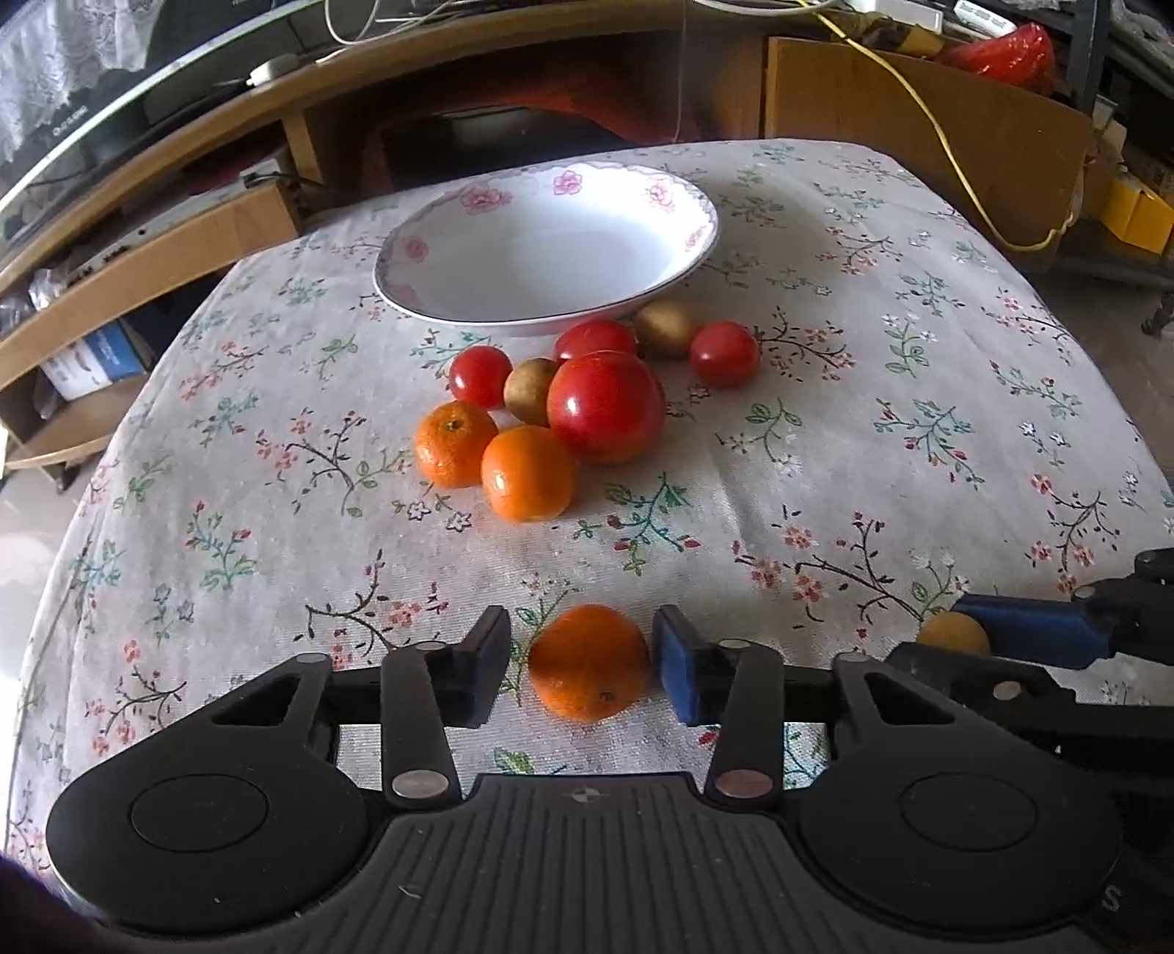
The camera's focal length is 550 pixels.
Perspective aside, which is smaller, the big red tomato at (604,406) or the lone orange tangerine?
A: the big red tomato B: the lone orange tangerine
B
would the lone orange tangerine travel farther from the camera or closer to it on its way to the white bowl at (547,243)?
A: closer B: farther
B
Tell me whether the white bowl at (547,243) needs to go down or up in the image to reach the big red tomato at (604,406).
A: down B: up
A
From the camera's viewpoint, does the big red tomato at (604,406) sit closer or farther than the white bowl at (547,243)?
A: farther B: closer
B
